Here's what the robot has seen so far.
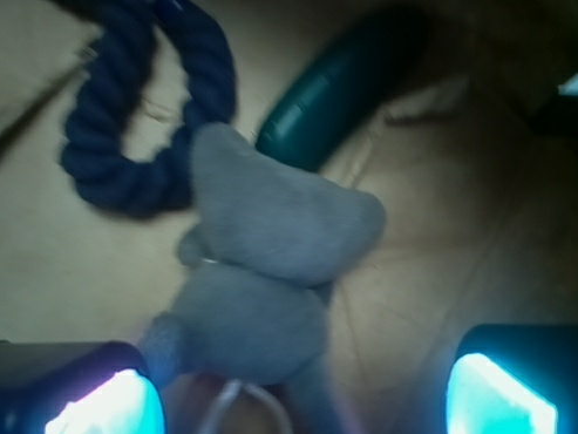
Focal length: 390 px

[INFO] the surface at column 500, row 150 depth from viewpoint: 122 mm
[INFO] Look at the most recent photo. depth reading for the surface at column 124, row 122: 124 mm
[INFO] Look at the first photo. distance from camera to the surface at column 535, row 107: 124 mm
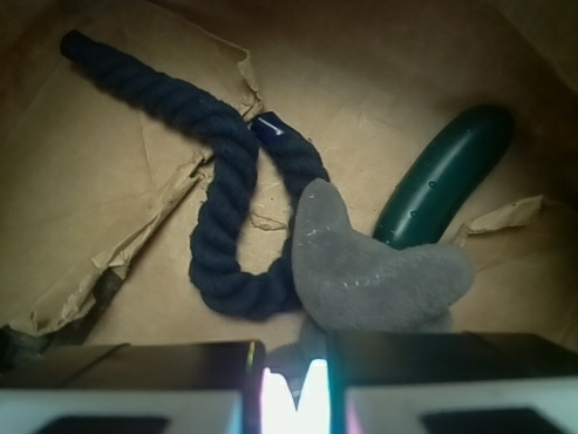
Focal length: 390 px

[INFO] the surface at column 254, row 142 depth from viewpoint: 145 mm
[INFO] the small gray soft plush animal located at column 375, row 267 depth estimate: 106 mm
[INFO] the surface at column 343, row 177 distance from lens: 154 mm
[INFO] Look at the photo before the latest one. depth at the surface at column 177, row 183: 116 mm
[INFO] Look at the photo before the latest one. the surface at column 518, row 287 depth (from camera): 113 mm
